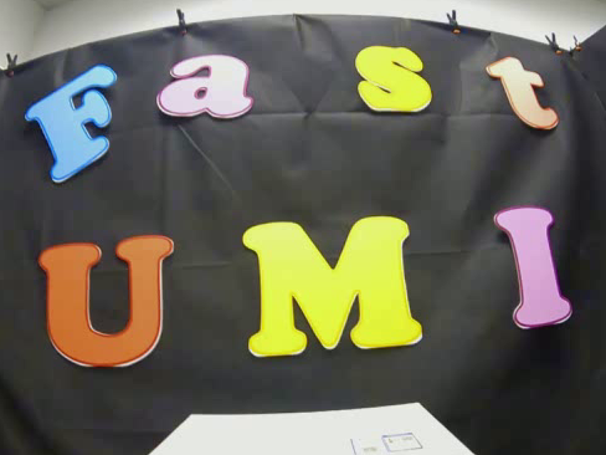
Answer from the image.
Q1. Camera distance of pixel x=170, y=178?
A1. 777 mm

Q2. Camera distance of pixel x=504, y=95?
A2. 890 mm

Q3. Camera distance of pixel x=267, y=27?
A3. 923 mm

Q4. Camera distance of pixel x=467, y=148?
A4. 834 mm

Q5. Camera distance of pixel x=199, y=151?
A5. 803 mm

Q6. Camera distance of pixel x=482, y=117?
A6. 861 mm

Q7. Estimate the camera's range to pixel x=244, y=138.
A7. 820 mm

